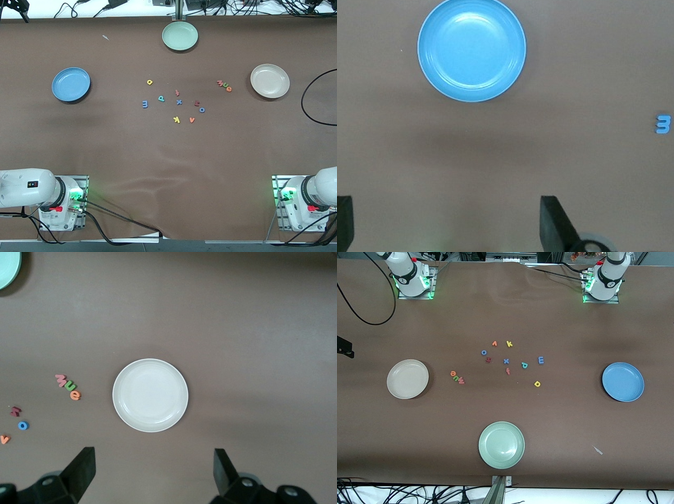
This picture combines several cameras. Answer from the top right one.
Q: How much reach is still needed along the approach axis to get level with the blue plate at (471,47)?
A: 44.0 cm from the fingertips.
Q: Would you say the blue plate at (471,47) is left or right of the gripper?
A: It's right for the blue plate at (471,47).
